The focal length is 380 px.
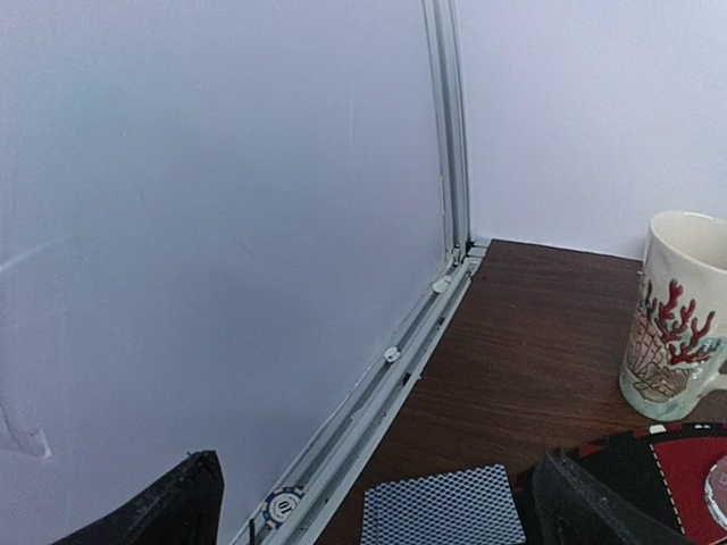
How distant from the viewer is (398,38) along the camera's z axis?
1.090ft

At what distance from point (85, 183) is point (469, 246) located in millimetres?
489

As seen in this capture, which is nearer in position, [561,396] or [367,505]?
[367,505]

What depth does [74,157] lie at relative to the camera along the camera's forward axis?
0.401ft

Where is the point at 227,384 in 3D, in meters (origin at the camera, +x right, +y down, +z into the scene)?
(-0.094, 0.064, 0.227)

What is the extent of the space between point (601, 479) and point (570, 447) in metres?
0.034

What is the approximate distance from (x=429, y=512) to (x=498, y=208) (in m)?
0.408

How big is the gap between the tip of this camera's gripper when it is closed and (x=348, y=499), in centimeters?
16.1

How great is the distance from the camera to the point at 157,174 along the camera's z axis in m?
0.162

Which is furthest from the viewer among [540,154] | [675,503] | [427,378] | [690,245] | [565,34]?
[540,154]

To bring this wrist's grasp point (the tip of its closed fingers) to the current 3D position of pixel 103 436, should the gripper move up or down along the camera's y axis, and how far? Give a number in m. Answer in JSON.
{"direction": "down", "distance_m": 0.026}

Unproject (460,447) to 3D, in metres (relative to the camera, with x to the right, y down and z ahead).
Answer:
(0.060, 0.115, 0.248)

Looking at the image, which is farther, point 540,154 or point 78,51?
point 540,154

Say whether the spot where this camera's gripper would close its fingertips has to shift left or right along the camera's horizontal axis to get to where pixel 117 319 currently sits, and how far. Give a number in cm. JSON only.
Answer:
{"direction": "left", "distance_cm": 12.5}

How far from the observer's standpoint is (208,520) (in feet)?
0.271

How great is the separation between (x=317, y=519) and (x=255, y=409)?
8.9cm

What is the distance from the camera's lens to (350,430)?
12.72 inches

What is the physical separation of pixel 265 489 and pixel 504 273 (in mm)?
338

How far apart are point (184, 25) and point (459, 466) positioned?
310mm

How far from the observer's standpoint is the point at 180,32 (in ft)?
0.477

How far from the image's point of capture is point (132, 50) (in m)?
0.128

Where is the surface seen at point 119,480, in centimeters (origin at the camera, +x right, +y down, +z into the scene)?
(-14.0, 10.8, 15.9)

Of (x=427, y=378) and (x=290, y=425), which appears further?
(x=427, y=378)

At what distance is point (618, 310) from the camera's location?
339 millimetres

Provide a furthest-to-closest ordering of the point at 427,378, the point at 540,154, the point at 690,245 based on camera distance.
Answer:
the point at 540,154 → the point at 427,378 → the point at 690,245

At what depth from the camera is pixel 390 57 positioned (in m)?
0.327

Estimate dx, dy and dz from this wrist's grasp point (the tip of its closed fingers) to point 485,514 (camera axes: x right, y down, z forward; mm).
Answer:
(66, 88, 103)
